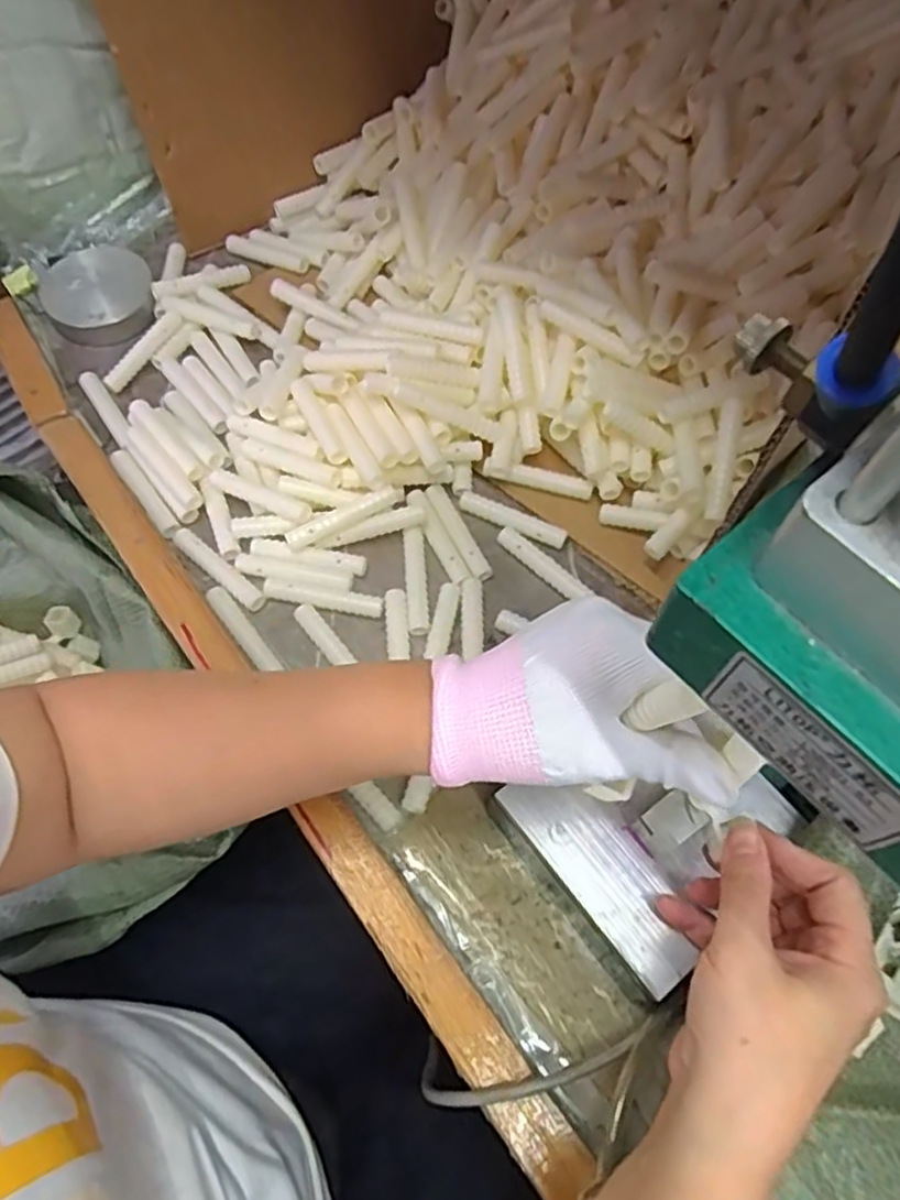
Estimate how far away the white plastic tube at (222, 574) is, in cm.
49.3
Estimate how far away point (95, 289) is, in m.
0.583
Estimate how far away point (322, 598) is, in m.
0.479
